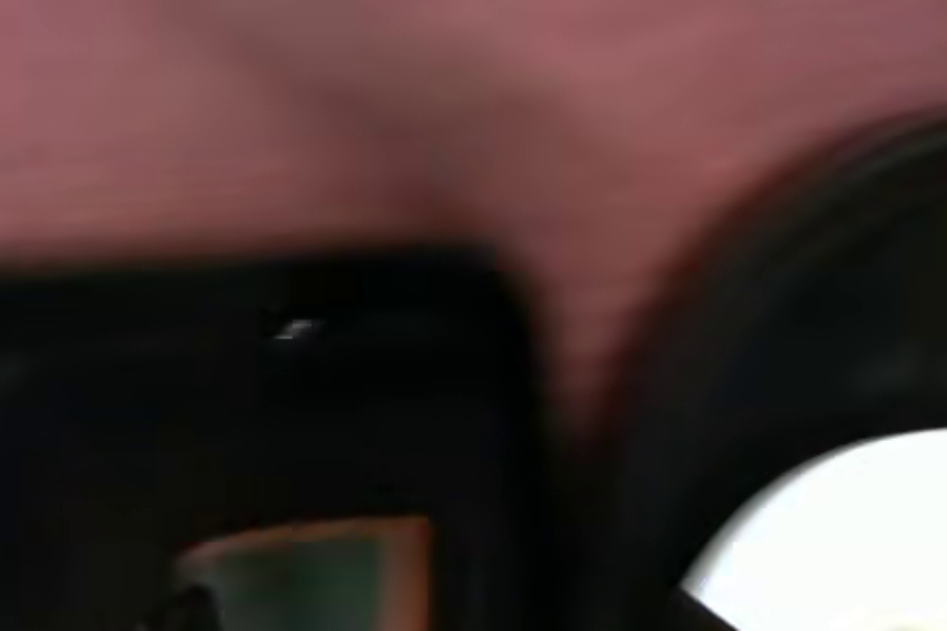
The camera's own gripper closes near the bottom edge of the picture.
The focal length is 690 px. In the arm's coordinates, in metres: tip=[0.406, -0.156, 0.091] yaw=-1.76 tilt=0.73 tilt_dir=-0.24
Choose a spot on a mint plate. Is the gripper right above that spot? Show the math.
Mint plate: pixel (916, 593)
Spot straight below the gripper: (411, 600)
Gap right in the image: about 0.140 m
Gap up in the image: about 0.003 m
Image right, in the arm's axes = (cos(yaw), sin(yaw)) = (cos(-1.76), sin(-1.76)) = (-0.188, -0.982)
Image up, in the arm's axes = (-sin(yaw), cos(yaw)) = (0.982, -0.188)
Move = gap right * image right + gap up * image up = 0.140 * (-0.188, -0.982) + 0.003 * (0.982, -0.188) = (-0.023, -0.138) m
Goal = tip + move = (0.406, -0.156) + (-0.023, -0.138) = (0.383, -0.294) m
Distance to move = sqrt((-0.023)^2 + (-0.138)^2) = 0.140 m
Lined up (within 0.02 m)? 0.140 >= 0.02, so no
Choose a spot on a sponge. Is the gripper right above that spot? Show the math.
Sponge: pixel (314, 623)
Spot straight below the gripper: (411, 600)
Gap right in the image: about -0.026 m
Gap up in the image: about -0.006 m
Image right, in the arm's axes = (cos(yaw), sin(yaw)) = (cos(-1.76), sin(-1.76)) = (-0.188, -0.982)
Image up, in the arm's axes = (-sin(yaw), cos(yaw)) = (0.982, -0.188)
Move = gap right * image right + gap up * image up = -0.026 * (-0.188, -0.982) + (-0.006) * (0.982, -0.188) = (-0.001, 0.027) m
Goal = tip + move = (0.406, -0.156) + (-0.001, 0.027) = (0.405, -0.129) m
Distance to move = sqrt((-0.001)^2 + 0.027^2) = 0.027 m
Lined up (within 0.02 m)? 0.027 >= 0.02, so no
